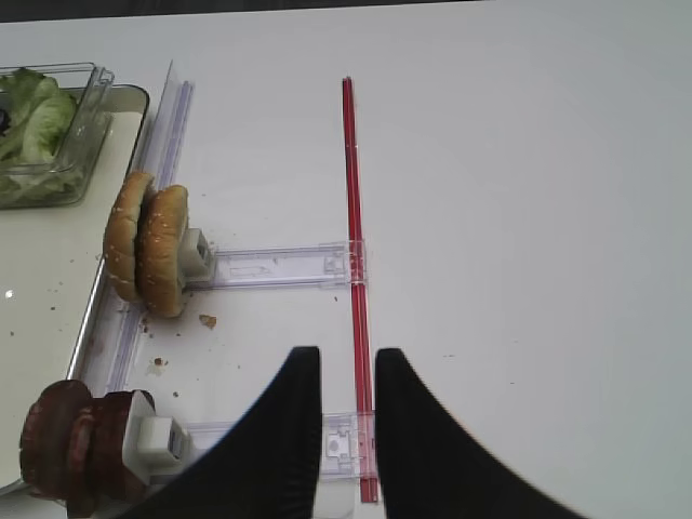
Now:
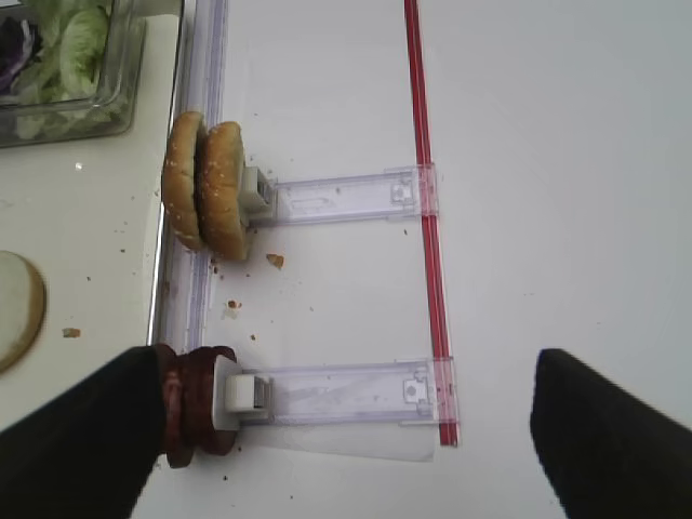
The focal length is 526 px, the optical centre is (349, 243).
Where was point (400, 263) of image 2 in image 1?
[329, 325]
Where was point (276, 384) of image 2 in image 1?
[194, 439]
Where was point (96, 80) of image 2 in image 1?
[56, 152]
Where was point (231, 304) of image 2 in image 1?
[158, 361]
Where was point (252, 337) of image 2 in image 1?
[175, 394]
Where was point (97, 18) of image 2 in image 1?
[67, 105]
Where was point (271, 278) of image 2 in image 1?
[202, 337]
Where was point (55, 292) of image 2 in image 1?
out of view
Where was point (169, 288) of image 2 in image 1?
[94, 345]
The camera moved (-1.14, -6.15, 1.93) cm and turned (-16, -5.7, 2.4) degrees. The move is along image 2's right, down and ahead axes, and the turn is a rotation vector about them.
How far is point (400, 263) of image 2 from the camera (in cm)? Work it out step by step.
Same point in image 1: (329, 325)
Lens distortion: small
Without the rotation = (329, 325) rotated by (16, 5.7, -2.4) degrees = (382, 177)
Disparity in y = 177 - 263 = -86 px
Pixels from centre = 177 - 243 = -66 px
Depth = (focal length * move down - pixels from centre * move ahead) / disparity = (526 * (-6.15) - (-66) * 1.93) / (-86) = (-3234.9 - (-127.38)) / (-86) = -3107.52 / (-86) = 36.1 cm
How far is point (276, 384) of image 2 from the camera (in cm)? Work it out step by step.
Same point in image 1: (194, 439)
Lens distortion: small
Without the rotation = (194, 439) rotated by (16, 5.7, -2.4) degrees = (262, 286)
Disparity in y = 286 - 384 = -98 px
Pixels from centre = 286 - 243 = 43 px
Depth = (focal length * move down - pixels from centre * move ahead) / disparity = (526 * (-6.15) - 43 * 1.93) / (-98) = (-3234.9 - 82.99) / (-98) = -3317.89 / (-98) = 33.9 cm
